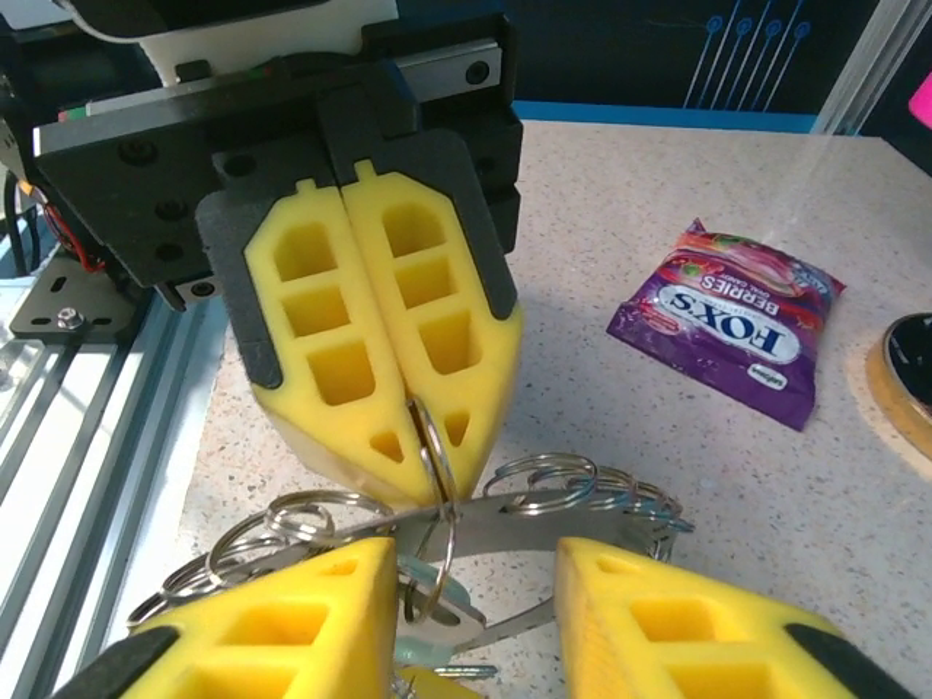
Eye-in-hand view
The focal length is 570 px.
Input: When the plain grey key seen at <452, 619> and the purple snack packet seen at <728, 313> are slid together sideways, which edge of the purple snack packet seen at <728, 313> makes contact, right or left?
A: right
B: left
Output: B
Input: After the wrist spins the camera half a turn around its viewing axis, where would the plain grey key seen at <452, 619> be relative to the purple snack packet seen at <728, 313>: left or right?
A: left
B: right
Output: B
